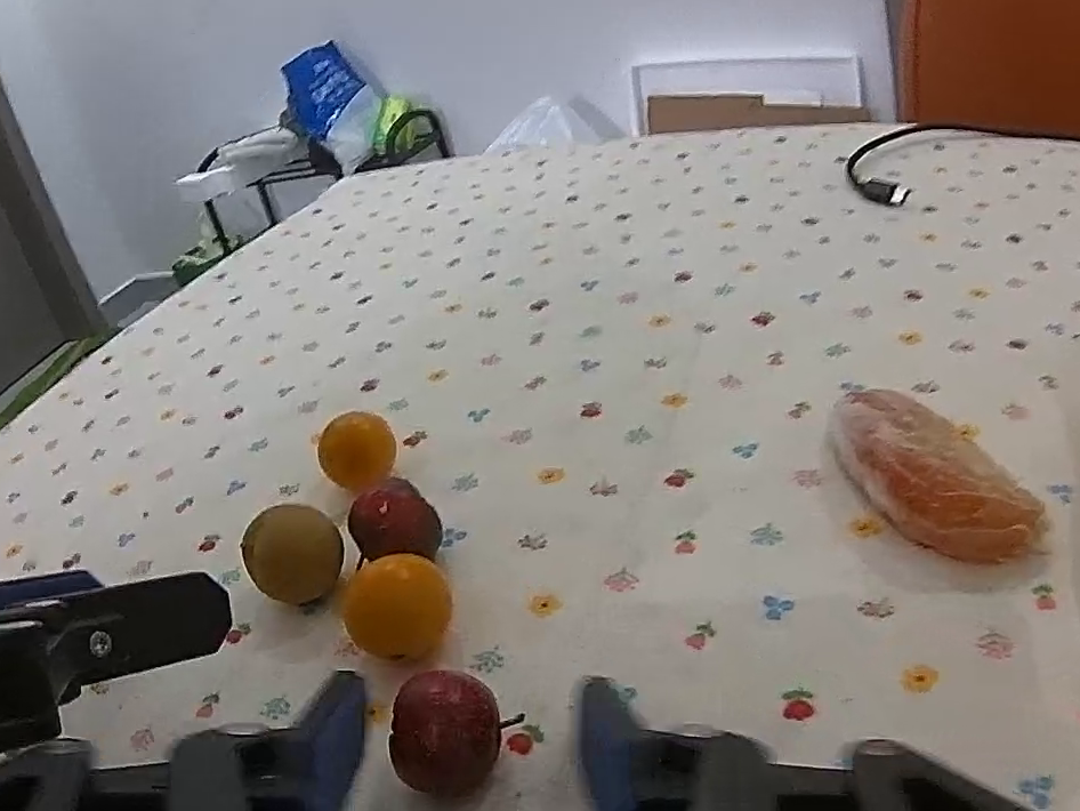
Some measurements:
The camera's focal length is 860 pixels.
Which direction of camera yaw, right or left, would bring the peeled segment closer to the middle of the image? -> right
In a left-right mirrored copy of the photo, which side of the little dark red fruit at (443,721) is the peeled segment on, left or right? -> left
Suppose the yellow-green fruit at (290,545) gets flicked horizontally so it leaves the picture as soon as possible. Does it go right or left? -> left
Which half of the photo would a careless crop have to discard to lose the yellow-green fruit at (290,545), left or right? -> left
